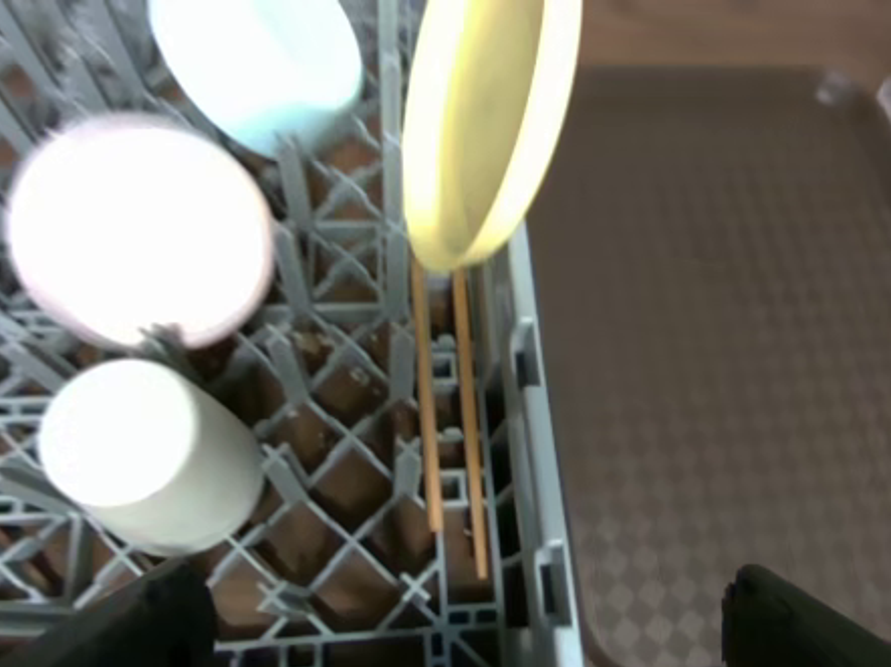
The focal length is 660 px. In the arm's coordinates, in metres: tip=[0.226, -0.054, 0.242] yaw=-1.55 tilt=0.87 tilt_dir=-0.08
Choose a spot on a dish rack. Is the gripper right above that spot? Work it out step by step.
Dish rack: at (547, 549)
Where the gripper would land: (405, 631)
Offset right in the image ≈ 0.052 m
Offset up in the image ≈ 0.030 m
Image right, in the arm's axes = (cos(yaw), sin(yaw)) = (cos(-1.55), sin(-1.55)) = (0.021, -1.000)
Image up, in the arm's axes = (-sin(yaw), cos(yaw)) = (1.000, 0.021)
Move = offset right * image right + offset up * image up = 0.052 * (0.021, -1.000) + 0.030 * (1.000, 0.021) = (0.031, -0.051) m
New position = tip + move = (0.226, -0.054) + (0.031, -0.051) = (0.257, -0.105) m
Length of the move = sqrt(0.031^2 + (-0.051)^2) = 0.060 m
Lined up (within 0.02 m)? 0.060 >= 0.02, so no
